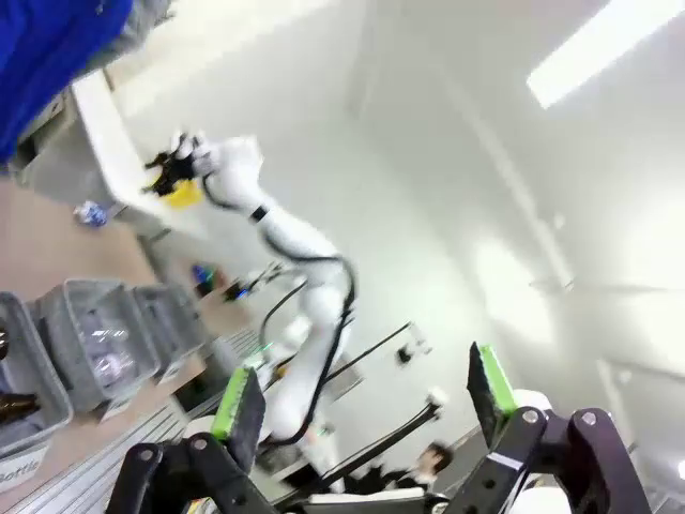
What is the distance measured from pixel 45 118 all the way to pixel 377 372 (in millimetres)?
3726

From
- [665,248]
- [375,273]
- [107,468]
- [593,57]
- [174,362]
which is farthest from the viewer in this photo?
[375,273]

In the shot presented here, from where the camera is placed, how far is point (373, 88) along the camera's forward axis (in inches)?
129.54

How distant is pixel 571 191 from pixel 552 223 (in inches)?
12.50

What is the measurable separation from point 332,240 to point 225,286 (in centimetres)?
129.6

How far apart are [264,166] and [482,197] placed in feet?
7.50

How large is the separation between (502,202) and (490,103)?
0.79 metres

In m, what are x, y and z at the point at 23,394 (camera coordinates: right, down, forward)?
(-0.459, 0.188, 0.395)

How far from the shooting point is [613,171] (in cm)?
150.5

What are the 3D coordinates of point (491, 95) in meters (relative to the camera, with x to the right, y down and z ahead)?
(0.881, -0.990, 2.027)

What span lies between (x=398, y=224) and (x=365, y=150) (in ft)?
2.85

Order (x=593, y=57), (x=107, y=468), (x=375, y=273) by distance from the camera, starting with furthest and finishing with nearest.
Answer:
1. (x=375, y=273)
2. (x=593, y=57)
3. (x=107, y=468)

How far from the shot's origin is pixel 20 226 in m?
0.61

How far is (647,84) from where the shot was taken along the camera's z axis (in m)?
1.07

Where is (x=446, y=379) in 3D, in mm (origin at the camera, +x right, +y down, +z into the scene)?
(1088, 1210, 3827)

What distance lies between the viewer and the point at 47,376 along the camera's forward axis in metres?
0.44

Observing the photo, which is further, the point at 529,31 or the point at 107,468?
the point at 529,31

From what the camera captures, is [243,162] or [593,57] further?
[593,57]

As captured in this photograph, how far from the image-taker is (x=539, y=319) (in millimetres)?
2851

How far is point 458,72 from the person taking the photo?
215.8cm

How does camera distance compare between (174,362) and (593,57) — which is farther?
(593,57)

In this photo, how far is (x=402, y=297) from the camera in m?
3.91

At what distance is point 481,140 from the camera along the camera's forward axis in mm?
2412
